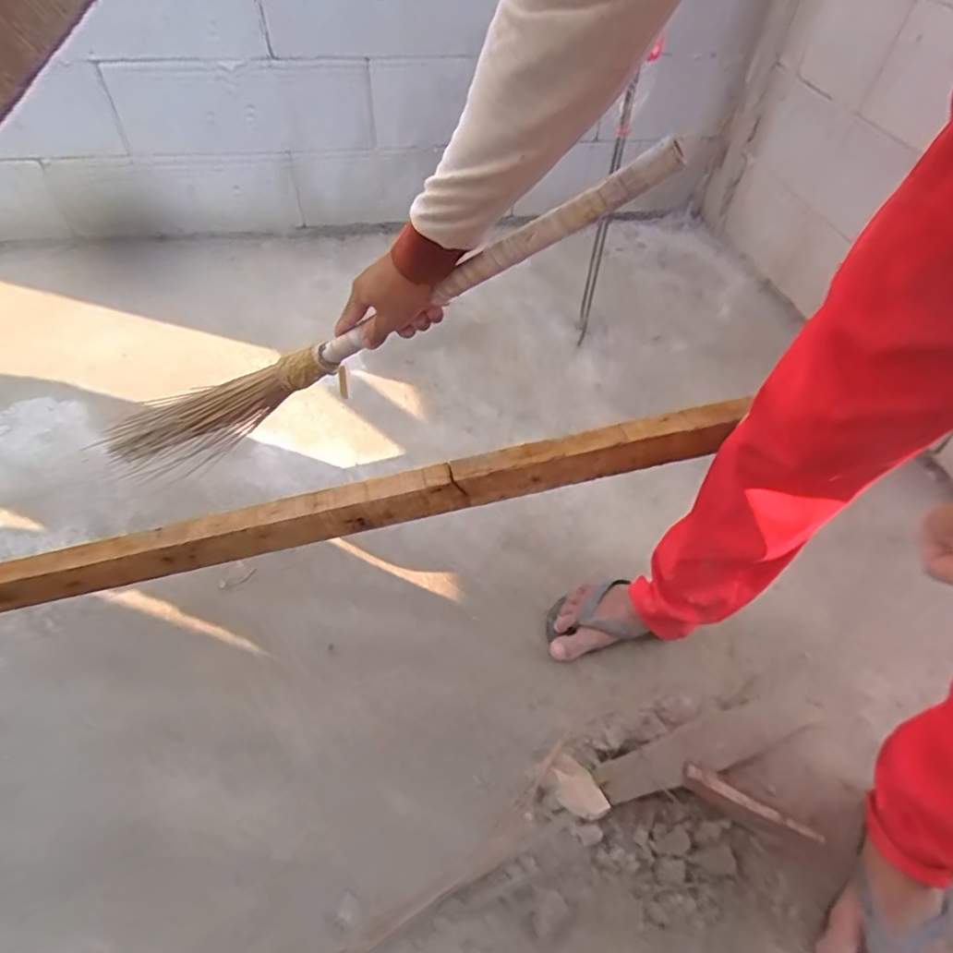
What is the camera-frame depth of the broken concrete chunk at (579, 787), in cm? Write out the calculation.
Edges: (554, 762), (606, 813)
Actual size parallel to the image plane: about 9.4 cm
Apparent size = sqrt((606 - 554)^2 + (813 - 762)^2) = 73 px
Focal length: about 590 px
Distance = focal length * actual size / apparent size = 590 * 9.4 / 73 = 76.0 cm
